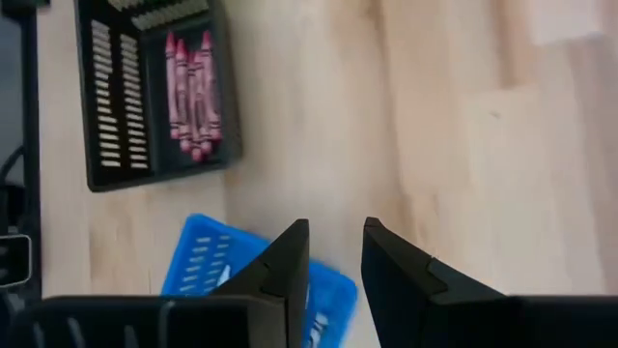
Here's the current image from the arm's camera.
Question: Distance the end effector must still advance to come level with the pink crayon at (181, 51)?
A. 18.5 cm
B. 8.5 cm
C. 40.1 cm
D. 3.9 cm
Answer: A

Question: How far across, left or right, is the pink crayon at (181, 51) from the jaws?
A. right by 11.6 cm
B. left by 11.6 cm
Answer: B

